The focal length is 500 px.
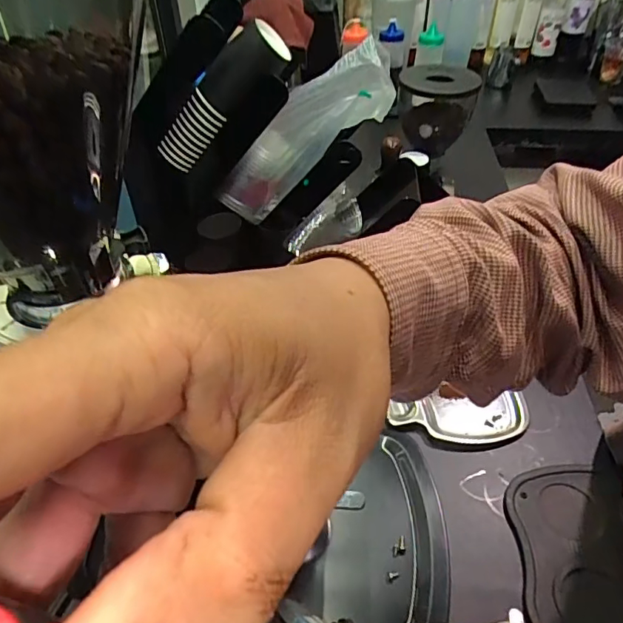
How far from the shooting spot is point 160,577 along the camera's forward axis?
0.081m

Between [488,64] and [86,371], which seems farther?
[488,64]

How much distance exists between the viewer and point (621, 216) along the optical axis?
10.53 inches

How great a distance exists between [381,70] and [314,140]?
109 millimetres

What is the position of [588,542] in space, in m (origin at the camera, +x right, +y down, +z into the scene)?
(0.284, 0.237, 0.517)

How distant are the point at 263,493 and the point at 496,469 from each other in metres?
0.556

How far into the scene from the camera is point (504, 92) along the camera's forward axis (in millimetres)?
1405

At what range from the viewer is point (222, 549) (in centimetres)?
8.3

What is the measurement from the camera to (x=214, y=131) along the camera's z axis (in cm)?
57.5

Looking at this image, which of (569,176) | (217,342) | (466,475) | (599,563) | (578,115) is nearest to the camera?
(217,342)

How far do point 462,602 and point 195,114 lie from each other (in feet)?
1.888

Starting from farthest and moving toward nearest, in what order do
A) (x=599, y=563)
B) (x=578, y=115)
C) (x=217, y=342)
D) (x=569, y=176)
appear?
(x=578, y=115)
(x=599, y=563)
(x=569, y=176)
(x=217, y=342)

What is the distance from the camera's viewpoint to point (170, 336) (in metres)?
0.093

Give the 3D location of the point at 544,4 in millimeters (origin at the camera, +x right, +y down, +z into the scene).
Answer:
(660, -871, 1428)

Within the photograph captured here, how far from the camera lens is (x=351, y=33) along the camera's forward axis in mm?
1082

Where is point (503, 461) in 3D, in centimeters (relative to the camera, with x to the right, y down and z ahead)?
(22.4, 17.5, 58.7)

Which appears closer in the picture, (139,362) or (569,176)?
(139,362)

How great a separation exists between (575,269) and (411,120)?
80.0cm

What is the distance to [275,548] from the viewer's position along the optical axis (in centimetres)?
8.8

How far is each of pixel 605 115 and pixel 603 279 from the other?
1.332m

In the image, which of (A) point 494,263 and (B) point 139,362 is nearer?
(B) point 139,362

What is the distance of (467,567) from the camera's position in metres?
0.510
